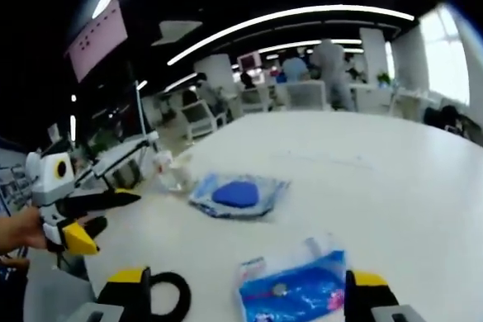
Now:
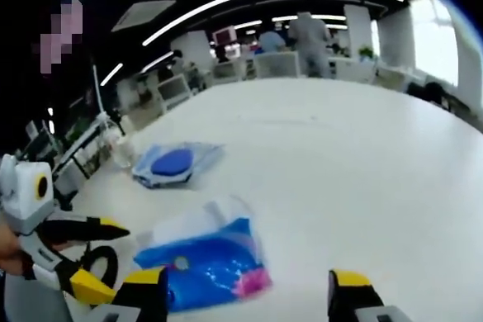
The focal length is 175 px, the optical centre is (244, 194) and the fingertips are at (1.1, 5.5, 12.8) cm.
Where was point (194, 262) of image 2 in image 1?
[291, 288]
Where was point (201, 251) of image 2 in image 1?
[299, 279]
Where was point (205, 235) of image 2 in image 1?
[304, 265]
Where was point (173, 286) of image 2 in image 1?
[269, 310]
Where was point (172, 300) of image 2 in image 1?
[271, 321]
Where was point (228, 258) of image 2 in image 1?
[320, 284]
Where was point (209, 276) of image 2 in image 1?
[304, 299]
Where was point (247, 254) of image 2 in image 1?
[335, 279]
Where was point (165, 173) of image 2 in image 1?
[232, 204]
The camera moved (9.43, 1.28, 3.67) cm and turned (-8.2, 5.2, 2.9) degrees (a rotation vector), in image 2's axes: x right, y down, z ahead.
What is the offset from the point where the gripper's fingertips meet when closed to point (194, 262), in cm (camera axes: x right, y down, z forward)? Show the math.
Same point in image 1: (291, 288)
Lens distortion: too large to triangulate
Depth by eye ≈ 16.3 cm
Right of the camera ≈ -5.1 cm
Down from the camera ≈ 6.8 cm
From the fingertips = (right, down, depth) - fingertips = (-5.1, 6.8, 16.3) - (1.1, 5.5, 12.8) = (-6.2, 1.3, 3.5) cm
Between the fingers? no
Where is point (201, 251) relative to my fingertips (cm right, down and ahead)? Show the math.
Same point in image 1: (299, 279)
Lens distortion: too large to triangulate
Depth by eye ≈ 16.2 cm
Right of the camera ≈ -4.2 cm
Down from the camera ≈ 5.6 cm
From the fingertips = (right, down, depth) - fingertips = (-4.2, 5.6, 16.2) - (1.1, 5.5, 12.8) = (-5.3, 0.1, 3.4) cm
Between the fingers? no
